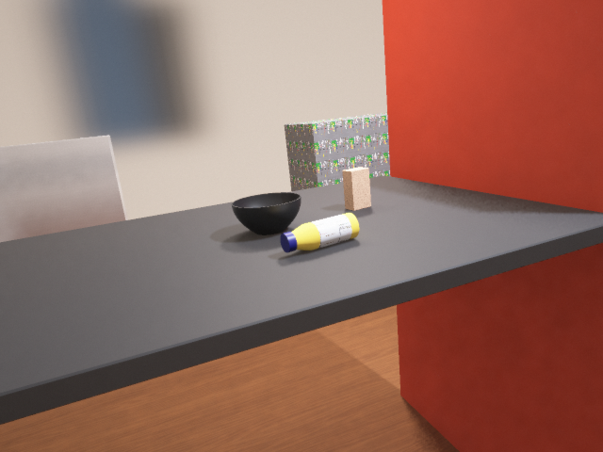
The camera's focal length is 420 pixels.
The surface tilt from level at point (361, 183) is 90 degrees.
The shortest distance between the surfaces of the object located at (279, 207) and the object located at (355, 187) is 12.8cm.
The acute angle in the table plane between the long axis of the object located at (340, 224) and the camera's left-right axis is 31 degrees.
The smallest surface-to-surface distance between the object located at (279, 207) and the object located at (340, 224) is 7.3cm.
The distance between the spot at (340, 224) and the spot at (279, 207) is 12.0cm.
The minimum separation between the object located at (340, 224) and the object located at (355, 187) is 17.1cm.
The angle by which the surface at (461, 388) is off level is 90 degrees.
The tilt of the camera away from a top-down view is 75 degrees.
